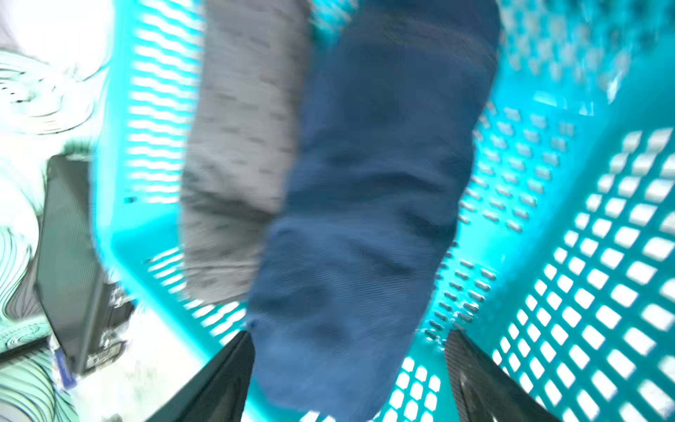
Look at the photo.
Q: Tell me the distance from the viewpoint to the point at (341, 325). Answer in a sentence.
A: The distance between the lens and the point at (341, 325) is 12.6 cm.
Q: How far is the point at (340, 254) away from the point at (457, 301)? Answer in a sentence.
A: The real-world distance between the point at (340, 254) and the point at (457, 301) is approximately 10.9 cm.
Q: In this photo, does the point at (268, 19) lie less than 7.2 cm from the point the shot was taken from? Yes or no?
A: No.
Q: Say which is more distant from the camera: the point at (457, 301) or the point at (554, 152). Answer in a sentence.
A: Between the point at (457, 301) and the point at (554, 152), the one lying at greater depth is the point at (457, 301).
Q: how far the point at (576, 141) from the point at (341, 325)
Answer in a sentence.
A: The estimated distance from the point at (341, 325) to the point at (576, 141) is 16.6 cm.
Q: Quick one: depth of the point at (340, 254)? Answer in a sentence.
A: As far as I can tell, the point at (340, 254) is 12.6 cm from the camera.
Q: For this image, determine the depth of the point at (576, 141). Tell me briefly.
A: The point at (576, 141) is at a depth of 13.7 cm.
